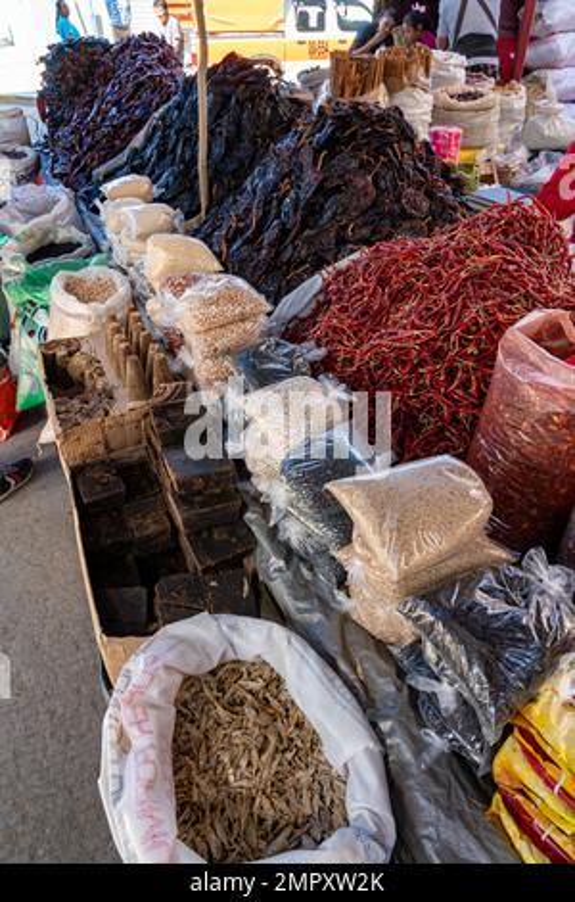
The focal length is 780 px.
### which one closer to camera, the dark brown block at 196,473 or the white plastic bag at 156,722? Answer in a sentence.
Looking at the dark brown block at 196,473 and the white plastic bag at 156,722, what sits nearer the lens is the white plastic bag.

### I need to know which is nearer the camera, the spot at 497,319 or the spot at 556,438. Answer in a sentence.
In this photo, of the spot at 497,319 and the spot at 556,438, the one closer to the camera is the spot at 556,438.

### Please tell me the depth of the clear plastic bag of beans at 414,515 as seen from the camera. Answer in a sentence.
The depth of the clear plastic bag of beans at 414,515 is 126 centimeters.

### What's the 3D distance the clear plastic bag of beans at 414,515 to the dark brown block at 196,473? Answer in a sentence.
Taking depth into account, the clear plastic bag of beans at 414,515 and the dark brown block at 196,473 are 56 centimeters apart.

